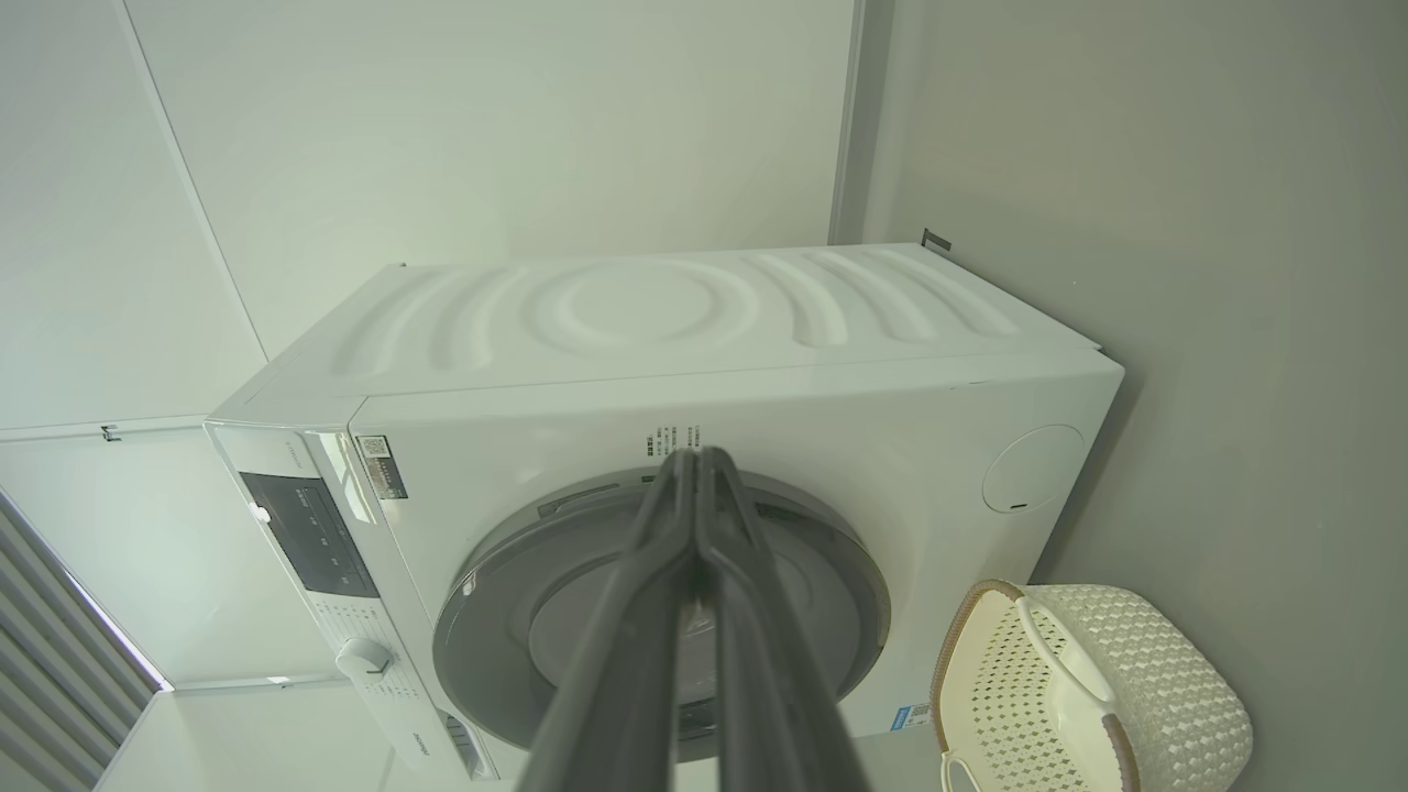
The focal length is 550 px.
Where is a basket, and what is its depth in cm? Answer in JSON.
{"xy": [1092, 691], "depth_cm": 40.7}
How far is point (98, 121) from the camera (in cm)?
77.8
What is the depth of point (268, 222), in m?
0.890
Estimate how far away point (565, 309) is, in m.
0.559
